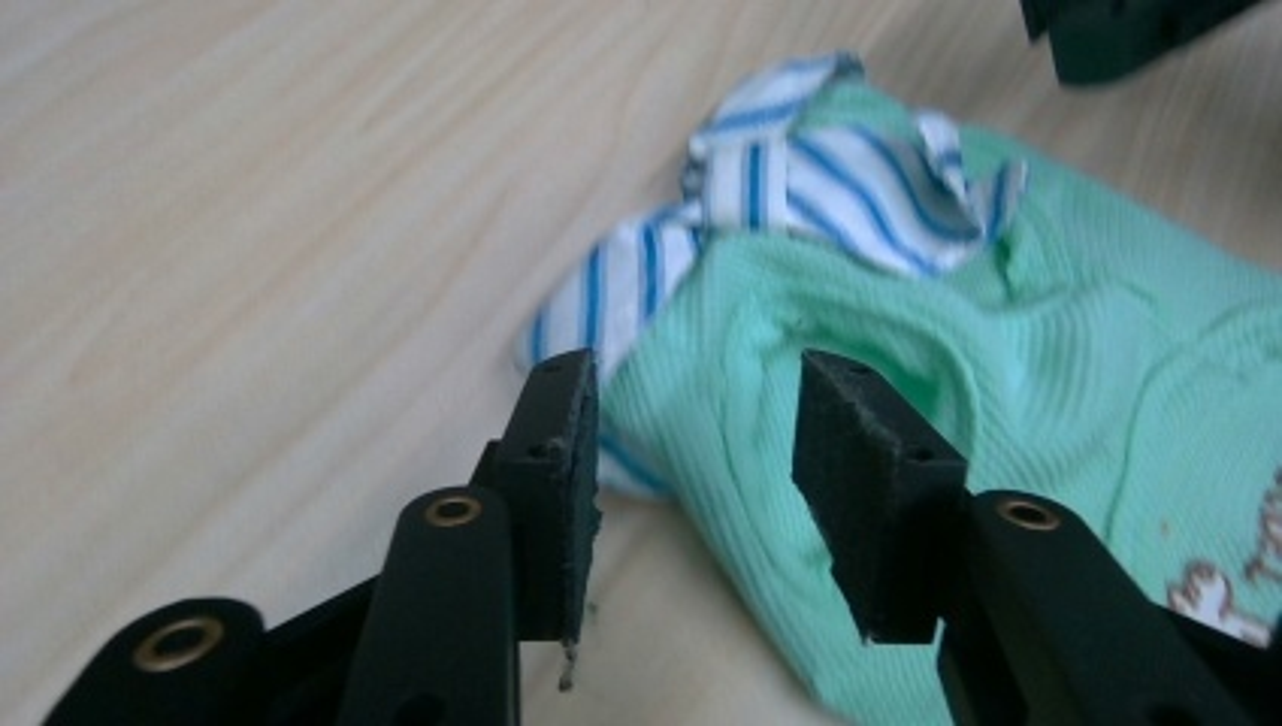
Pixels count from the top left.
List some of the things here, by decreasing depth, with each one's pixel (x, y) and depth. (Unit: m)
mint green fabric garment: [1105, 361], 0.175 m
blue striped white cloth: [902, 207], 0.164 m

